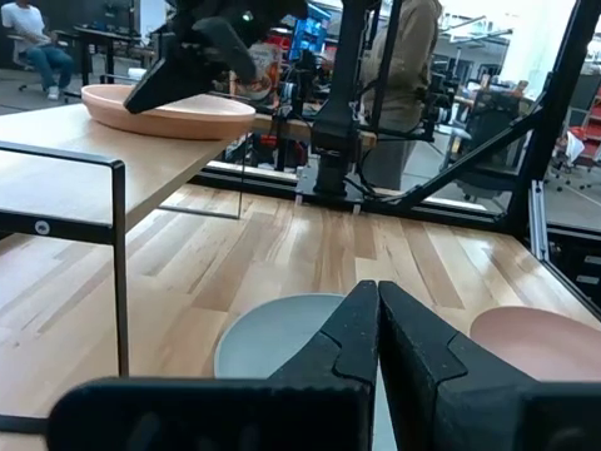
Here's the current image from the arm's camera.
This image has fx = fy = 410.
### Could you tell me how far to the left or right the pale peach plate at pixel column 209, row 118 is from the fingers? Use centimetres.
Left: 15.3 cm.

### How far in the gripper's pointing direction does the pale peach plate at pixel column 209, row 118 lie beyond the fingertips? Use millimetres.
About 342 mm.

